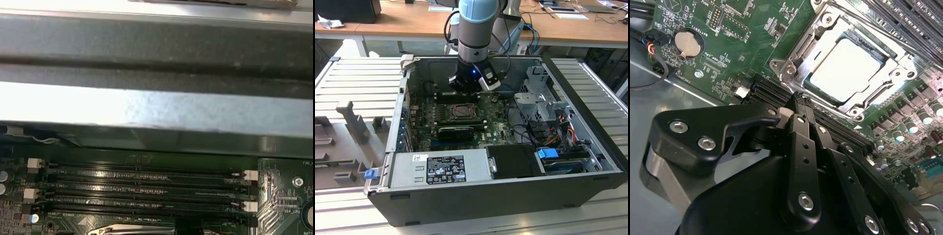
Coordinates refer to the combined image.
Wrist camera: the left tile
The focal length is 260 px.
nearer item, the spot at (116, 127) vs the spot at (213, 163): the spot at (116, 127)
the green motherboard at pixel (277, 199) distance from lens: 7 in
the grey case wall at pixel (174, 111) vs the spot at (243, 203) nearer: the grey case wall at pixel (174, 111)
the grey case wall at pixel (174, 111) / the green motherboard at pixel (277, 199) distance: 7 in
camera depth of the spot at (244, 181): 7 in
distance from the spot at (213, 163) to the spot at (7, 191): 6 in
